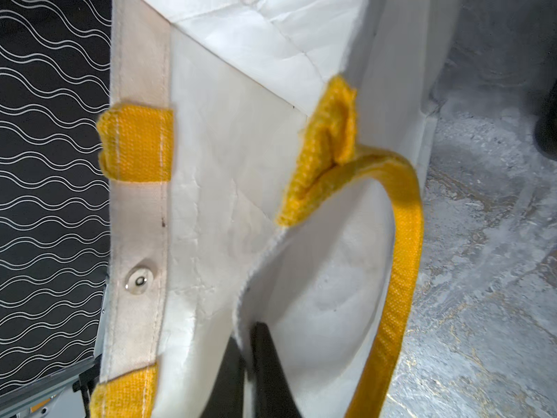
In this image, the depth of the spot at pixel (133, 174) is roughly 133mm.
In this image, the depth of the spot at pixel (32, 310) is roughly 469mm.
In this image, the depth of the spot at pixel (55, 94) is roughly 406mm.
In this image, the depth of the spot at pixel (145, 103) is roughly 129mm.
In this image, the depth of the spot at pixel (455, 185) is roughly 246mm.
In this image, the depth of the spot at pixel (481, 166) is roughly 237mm.
